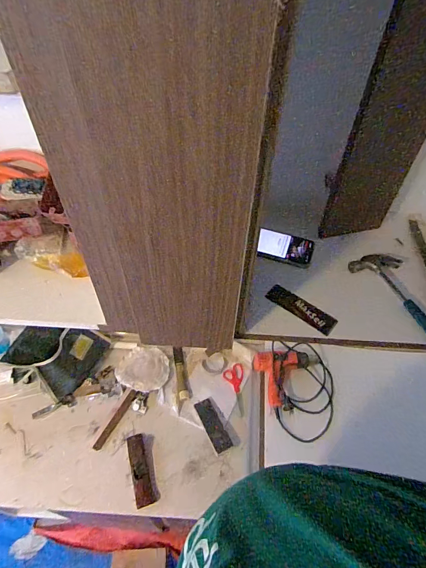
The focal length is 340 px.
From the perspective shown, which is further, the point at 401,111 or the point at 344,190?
the point at 344,190

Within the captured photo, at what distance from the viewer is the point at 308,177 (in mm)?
691

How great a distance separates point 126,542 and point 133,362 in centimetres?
86.2

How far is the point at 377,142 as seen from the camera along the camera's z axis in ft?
1.972

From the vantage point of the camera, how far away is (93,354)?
1181mm

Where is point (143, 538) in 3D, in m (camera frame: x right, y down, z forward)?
(-0.295, 1.081, 1.448)

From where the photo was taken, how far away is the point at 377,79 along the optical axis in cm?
53.2

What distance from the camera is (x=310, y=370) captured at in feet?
3.843

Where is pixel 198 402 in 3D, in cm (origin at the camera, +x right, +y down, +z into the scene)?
(-4.7, 39.8, 115.0)

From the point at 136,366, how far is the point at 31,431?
14.43 inches

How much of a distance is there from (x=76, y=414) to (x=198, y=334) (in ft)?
2.476

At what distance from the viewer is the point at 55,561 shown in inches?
63.85

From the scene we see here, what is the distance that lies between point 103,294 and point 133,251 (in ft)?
0.435

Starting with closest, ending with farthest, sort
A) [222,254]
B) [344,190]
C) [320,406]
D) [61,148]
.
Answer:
1. [61,148]
2. [222,254]
3. [344,190]
4. [320,406]

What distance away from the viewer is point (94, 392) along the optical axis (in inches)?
45.31

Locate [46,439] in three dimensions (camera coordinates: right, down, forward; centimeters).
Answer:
(-51.4, 48.2, 105.7)

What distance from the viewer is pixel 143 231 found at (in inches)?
15.88

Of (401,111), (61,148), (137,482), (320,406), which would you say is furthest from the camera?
(320,406)

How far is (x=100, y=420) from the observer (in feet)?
3.568

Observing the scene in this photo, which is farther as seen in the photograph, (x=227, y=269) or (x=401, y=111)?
(x=401, y=111)

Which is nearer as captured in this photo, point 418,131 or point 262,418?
point 418,131

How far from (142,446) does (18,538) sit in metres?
1.170

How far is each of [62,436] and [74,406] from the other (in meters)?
0.095
